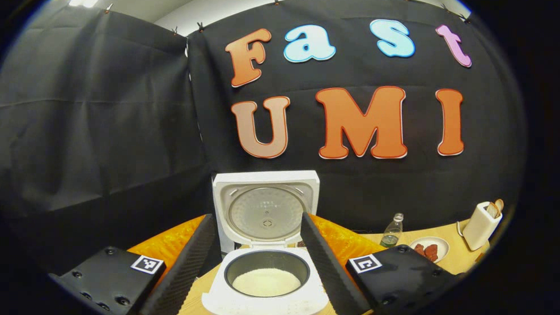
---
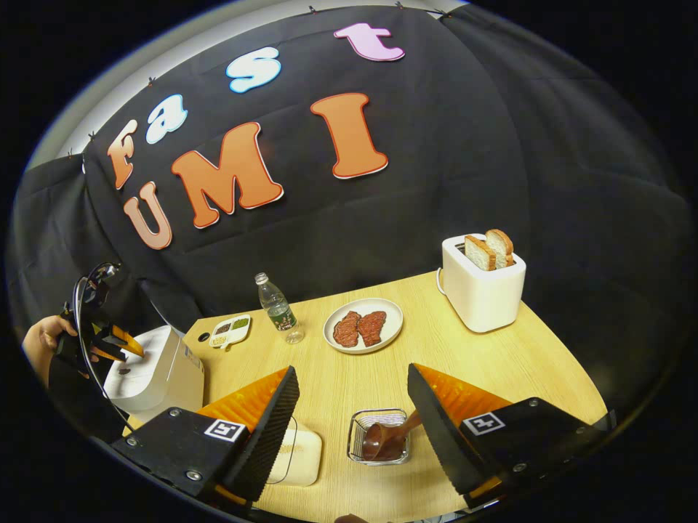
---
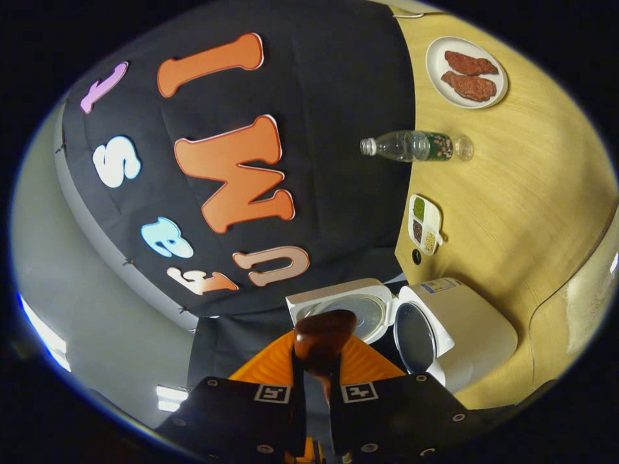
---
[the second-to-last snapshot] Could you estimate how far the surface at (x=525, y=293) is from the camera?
0.665 m

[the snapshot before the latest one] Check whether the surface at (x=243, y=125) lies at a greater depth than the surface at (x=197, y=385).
yes

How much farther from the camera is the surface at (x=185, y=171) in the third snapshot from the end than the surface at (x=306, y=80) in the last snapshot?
0.485 m

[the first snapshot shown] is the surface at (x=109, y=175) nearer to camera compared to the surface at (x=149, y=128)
yes

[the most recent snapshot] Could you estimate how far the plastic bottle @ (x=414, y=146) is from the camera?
0.266 m

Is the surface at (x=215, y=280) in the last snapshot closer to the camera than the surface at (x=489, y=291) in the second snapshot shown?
no

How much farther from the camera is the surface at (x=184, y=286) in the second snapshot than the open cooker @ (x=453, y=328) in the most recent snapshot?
0.588 m

